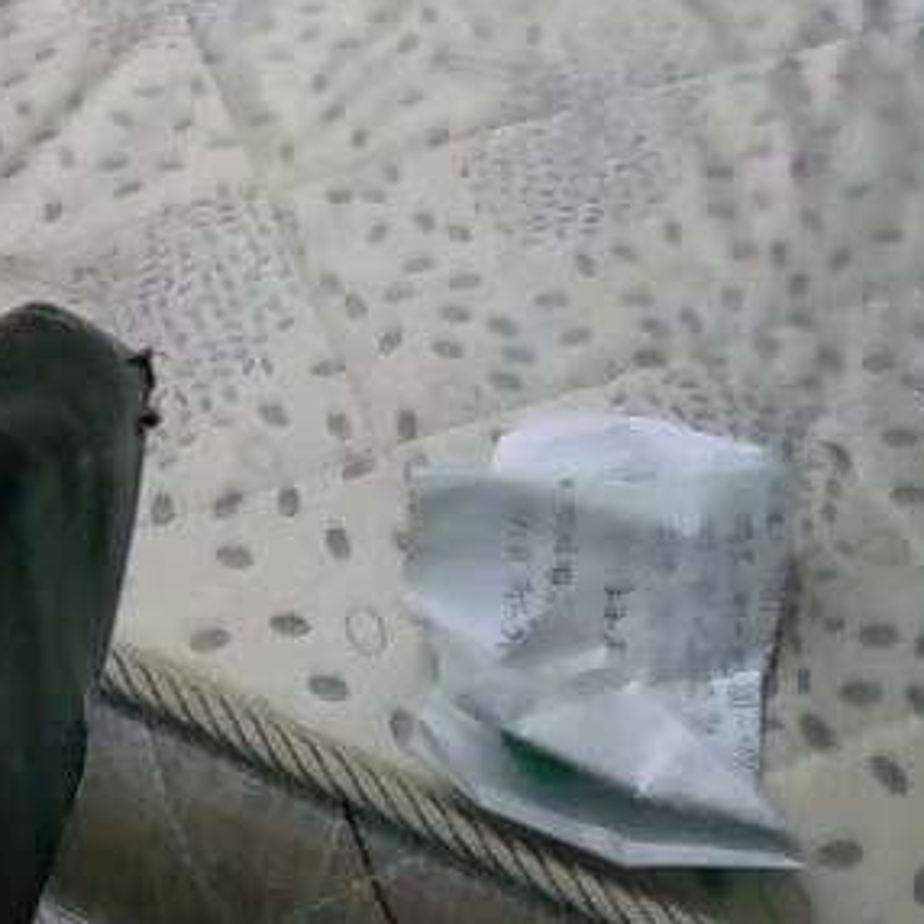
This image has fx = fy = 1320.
<question>how wide the small white paper slip at pixel [596, 583] is? I need it in centimetres. Answer in a sentence.</question>
<answer>The breadth of the small white paper slip at pixel [596, 583] is about 6.9 centimetres.</answer>
<question>Let me know the depth of the small white paper slip at pixel [596, 583]. I need it in centimetres. Answer in a sentence.</question>
<answer>The distance from the camera to the small white paper slip at pixel [596, 583] is 25.7 centimetres.</answer>
